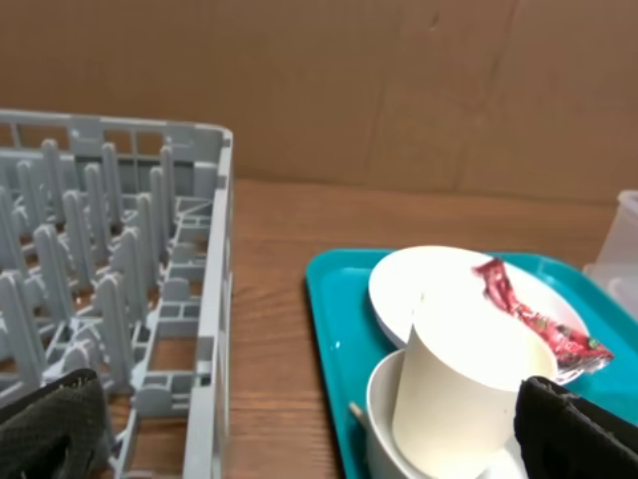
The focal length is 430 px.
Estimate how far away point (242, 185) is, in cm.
58.7
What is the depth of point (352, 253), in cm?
43.7
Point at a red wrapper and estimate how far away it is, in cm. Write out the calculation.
Position in the image: (581, 353)
Edge pixels: (475, 271), (594, 371)
Apparent span = sqrt((594 - 475)^2 + (371 - 271)^2) = 155 px
Physical span ≈ 12.7 cm
Distance from the camera = focal length * physical span / apparent span = 430 * 12.7 / 155 = 35.2 cm
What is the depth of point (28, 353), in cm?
24.9
